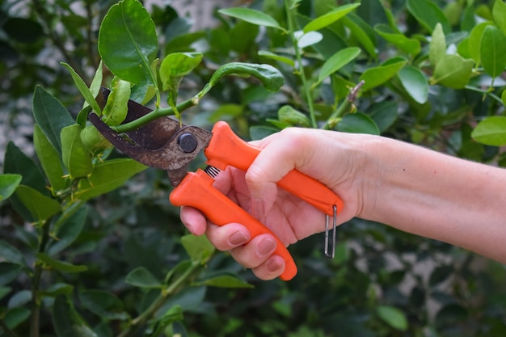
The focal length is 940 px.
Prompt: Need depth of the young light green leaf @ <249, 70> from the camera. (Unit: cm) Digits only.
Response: 59.9

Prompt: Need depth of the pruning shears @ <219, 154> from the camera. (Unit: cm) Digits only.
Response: 66.2

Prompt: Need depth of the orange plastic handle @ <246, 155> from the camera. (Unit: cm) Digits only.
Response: 67.0

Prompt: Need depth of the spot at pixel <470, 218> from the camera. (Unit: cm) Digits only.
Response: 72.2

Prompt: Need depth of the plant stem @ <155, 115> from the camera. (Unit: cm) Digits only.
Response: 60.8

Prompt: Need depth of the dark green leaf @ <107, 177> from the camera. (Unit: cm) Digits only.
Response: 65.8

